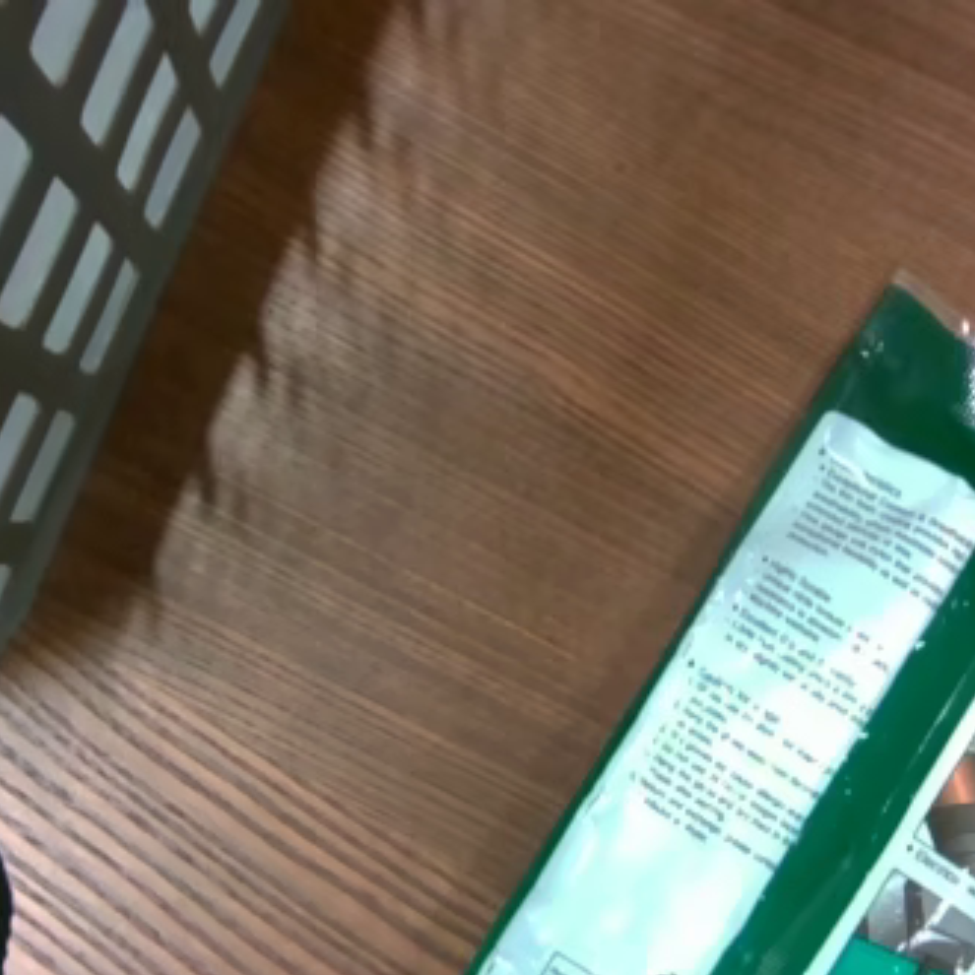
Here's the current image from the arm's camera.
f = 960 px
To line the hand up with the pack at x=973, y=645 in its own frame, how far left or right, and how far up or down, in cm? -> 12 centimetres to the right, 6 centimetres down
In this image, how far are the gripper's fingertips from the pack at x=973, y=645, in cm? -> 19 centimetres
